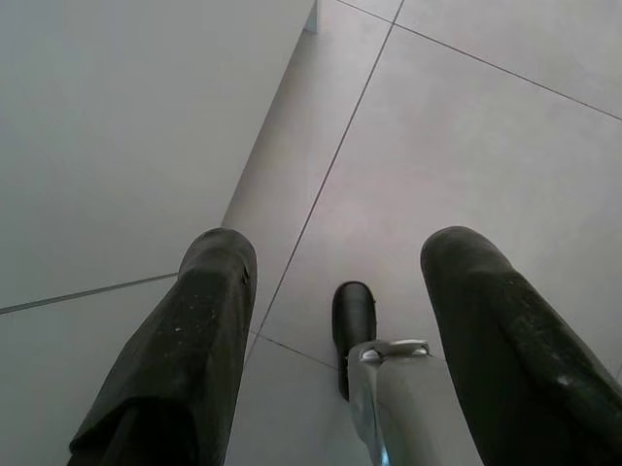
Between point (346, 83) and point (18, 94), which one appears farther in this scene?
point (346, 83)

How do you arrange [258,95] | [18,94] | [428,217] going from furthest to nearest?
[428,217] → [258,95] → [18,94]

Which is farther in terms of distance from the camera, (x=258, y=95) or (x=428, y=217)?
(x=428, y=217)

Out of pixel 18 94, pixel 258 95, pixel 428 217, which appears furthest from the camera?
pixel 428 217

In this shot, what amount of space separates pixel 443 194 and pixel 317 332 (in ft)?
1.002

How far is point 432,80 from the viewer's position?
2.146 feet

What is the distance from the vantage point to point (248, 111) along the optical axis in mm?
513

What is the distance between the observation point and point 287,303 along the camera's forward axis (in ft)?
2.138

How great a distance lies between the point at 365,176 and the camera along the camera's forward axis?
2.138 feet

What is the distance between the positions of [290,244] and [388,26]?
1.306 ft

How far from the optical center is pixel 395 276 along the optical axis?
2.124ft

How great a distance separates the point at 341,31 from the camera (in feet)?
2.159

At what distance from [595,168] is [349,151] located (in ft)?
1.333

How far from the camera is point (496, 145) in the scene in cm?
65.0

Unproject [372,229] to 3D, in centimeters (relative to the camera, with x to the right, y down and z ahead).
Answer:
(9.5, -0.4, 64.9)

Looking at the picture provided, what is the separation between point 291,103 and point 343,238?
0.239 m

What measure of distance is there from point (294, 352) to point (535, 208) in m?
0.461

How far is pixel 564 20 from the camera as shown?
2.157 feet

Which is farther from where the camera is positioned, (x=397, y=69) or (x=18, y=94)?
(x=397, y=69)

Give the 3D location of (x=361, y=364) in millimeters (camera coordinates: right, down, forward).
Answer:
(55, 157, 470)

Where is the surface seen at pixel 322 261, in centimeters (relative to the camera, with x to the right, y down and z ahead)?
(1.3, 4.9, 65.4)

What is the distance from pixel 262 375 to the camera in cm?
65.0

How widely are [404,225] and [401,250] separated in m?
0.042
